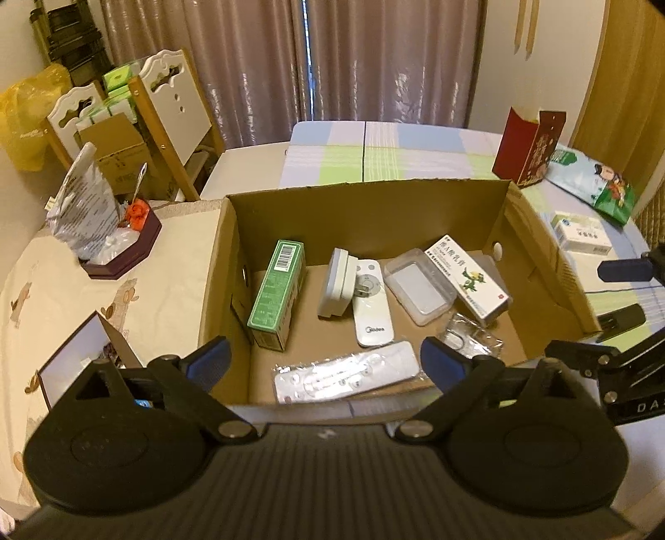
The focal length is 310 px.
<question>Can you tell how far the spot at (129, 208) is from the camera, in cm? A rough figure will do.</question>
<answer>81 cm</answer>
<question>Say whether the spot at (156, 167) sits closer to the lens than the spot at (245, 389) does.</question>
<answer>no</answer>
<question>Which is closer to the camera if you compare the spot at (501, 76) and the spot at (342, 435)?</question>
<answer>the spot at (342, 435)</answer>
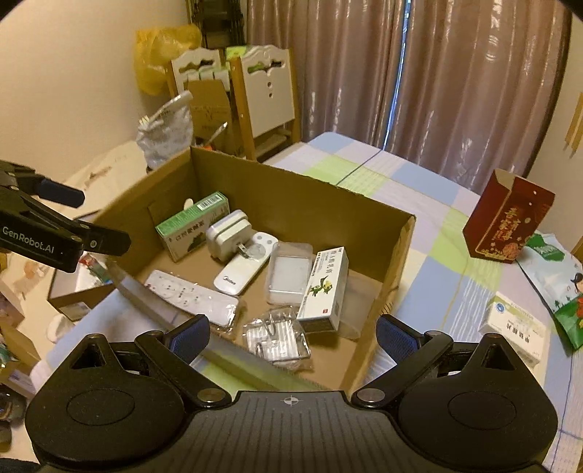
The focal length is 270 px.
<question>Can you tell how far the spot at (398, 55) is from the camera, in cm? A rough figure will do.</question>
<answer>102 cm</answer>
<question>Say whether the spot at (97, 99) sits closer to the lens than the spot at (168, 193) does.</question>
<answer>no</answer>
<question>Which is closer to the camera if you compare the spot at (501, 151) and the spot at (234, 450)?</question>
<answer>the spot at (234, 450)</answer>
